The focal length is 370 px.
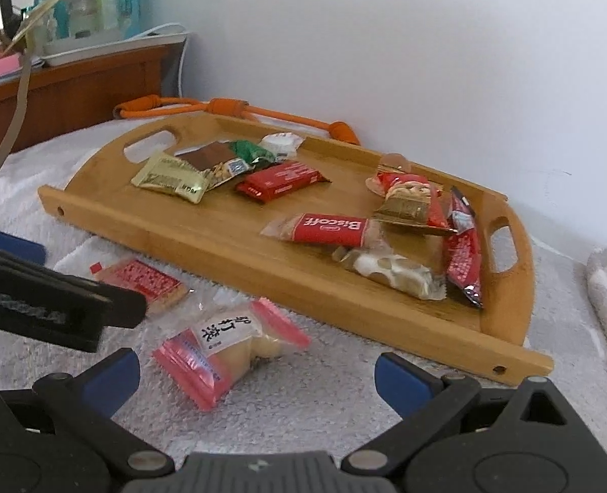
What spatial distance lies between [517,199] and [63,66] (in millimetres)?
694

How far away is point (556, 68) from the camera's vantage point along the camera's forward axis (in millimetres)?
315

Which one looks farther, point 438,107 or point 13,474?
point 438,107

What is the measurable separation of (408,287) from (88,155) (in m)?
0.36

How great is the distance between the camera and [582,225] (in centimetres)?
35.9

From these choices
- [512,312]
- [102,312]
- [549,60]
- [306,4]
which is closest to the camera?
[102,312]

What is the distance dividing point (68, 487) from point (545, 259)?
0.41m

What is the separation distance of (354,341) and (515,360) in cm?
9.3

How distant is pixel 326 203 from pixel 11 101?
522mm

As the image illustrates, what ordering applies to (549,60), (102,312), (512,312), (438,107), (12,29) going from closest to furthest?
(102,312) → (512,312) → (549,60) → (438,107) → (12,29)

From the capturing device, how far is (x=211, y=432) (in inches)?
5.98

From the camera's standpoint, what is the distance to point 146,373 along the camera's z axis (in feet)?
0.56

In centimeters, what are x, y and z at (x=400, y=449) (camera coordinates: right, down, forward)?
(1.9, 3.7, 6.1)

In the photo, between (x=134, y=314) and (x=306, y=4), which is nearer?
(x=134, y=314)

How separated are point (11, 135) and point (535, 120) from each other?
614 mm

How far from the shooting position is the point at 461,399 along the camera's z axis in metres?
0.08

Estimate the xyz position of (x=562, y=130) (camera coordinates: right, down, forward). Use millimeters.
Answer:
(297, -132, 340)

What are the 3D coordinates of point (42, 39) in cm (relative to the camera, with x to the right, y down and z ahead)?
(-51.4, -43.9, 55.1)

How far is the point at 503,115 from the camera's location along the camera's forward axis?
1.255 ft

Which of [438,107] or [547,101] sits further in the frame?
[438,107]

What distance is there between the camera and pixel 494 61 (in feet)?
1.19

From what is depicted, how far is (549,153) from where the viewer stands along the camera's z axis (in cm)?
36.2

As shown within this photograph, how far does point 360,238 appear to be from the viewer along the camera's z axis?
23.8 cm
